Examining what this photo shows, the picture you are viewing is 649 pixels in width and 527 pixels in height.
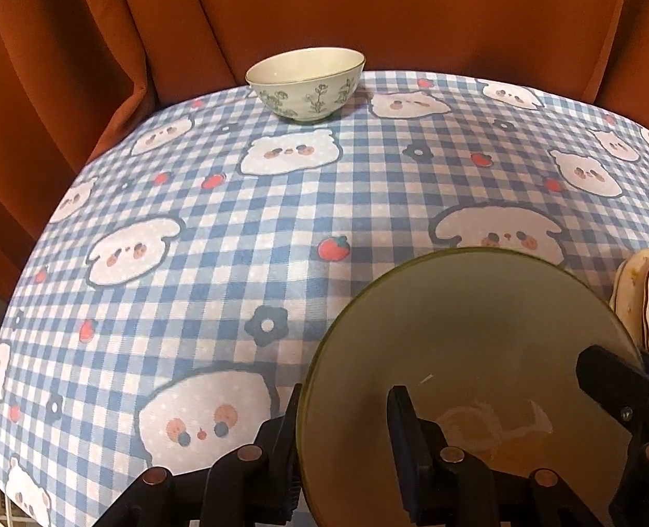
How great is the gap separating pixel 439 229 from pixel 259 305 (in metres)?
0.142

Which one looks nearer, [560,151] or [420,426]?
[420,426]

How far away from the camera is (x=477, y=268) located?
4.38 inches

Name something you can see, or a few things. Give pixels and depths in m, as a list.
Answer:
- blue checked cloth (345,197): 0.258 m
- large green bowl (469,363): 0.119 m

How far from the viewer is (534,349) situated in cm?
10.9

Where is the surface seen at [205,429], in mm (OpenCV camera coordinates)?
(-74, 97, 163)

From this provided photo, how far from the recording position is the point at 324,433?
8.3cm

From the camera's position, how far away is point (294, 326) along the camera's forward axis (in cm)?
19.6

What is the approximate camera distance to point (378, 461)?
3.88 inches

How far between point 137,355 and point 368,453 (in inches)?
7.23

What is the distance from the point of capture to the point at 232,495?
0.175ft

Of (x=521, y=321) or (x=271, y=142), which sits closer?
(x=521, y=321)

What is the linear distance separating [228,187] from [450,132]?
0.235 meters

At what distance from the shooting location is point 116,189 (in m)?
0.332

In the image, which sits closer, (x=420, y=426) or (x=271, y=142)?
(x=420, y=426)

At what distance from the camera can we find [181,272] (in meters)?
0.235

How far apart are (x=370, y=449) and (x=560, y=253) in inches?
8.63

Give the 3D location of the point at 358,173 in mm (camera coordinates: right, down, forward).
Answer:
(30, -81, 276)
